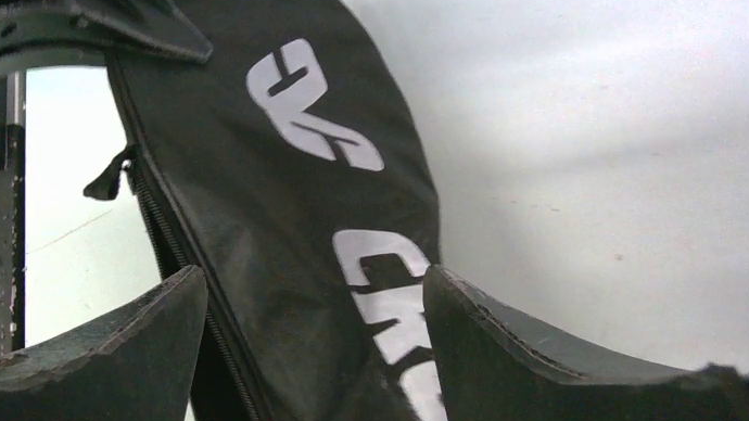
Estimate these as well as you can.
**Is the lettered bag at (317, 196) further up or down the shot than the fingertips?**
Up

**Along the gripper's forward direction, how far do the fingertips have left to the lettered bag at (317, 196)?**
About 10.2 centimeters

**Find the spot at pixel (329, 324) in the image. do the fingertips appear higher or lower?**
Higher

